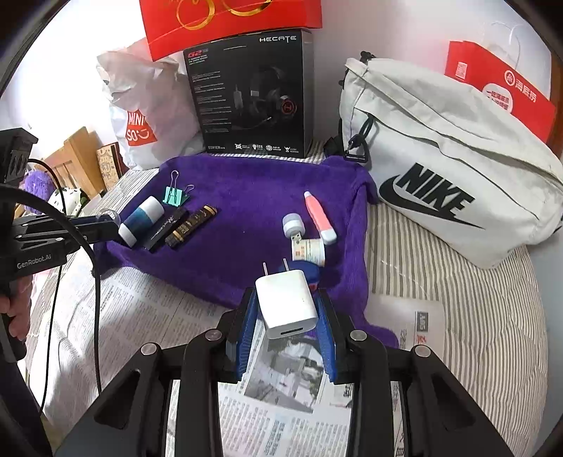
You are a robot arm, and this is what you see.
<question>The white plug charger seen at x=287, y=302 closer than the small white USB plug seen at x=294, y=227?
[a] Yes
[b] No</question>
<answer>[a]</answer>
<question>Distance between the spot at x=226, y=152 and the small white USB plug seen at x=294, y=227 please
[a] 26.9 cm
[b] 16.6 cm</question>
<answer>[a]</answer>
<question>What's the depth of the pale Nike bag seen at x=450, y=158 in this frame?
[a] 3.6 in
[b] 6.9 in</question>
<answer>[b]</answer>
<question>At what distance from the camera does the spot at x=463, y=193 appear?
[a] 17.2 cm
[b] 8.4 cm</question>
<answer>[a]</answer>
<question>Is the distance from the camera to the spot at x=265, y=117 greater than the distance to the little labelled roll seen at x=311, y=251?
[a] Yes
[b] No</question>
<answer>[a]</answer>
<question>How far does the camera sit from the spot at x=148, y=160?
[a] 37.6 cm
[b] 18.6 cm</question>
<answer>[a]</answer>
